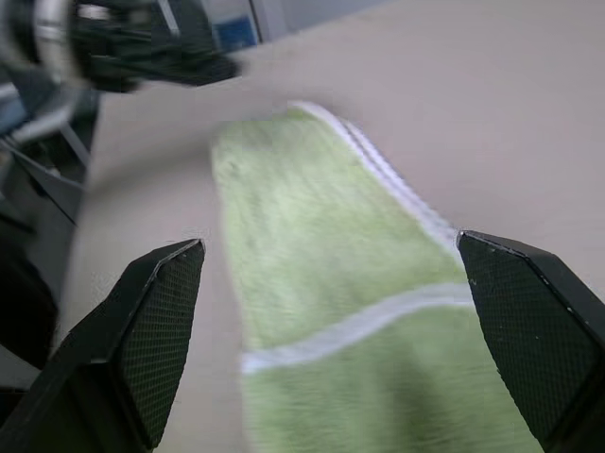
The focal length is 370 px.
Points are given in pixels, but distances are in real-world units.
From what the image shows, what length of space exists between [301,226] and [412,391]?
0.369 ft

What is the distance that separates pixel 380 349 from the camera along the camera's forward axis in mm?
153

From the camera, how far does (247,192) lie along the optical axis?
26.4cm

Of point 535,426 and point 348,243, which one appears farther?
point 348,243

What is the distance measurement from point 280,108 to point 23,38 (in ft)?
0.660

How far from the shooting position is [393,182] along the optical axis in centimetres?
24.2

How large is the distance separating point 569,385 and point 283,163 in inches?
9.23

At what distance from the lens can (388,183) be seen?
0.241 m

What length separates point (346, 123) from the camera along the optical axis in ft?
1.024

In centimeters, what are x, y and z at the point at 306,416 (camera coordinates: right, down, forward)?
(0.4, 7.3, 14.2)

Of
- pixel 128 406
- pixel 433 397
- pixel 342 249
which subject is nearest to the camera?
pixel 128 406

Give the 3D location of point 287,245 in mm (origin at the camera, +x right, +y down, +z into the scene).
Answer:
(-5, 11, 214)

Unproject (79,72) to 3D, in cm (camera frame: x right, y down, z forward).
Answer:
(-13.3, -9.5, 22.6)

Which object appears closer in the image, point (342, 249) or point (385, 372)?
point (385, 372)

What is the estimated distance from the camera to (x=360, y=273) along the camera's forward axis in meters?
0.187

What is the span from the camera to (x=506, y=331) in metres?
0.080

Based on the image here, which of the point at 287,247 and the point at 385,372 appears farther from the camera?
the point at 287,247

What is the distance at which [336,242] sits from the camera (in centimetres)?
20.8

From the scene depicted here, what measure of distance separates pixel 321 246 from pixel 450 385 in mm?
95

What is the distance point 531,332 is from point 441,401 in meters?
0.075

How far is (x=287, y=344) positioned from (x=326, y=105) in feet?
0.796

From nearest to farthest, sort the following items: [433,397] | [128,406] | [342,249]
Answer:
[128,406], [433,397], [342,249]

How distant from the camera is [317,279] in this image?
0.190 m
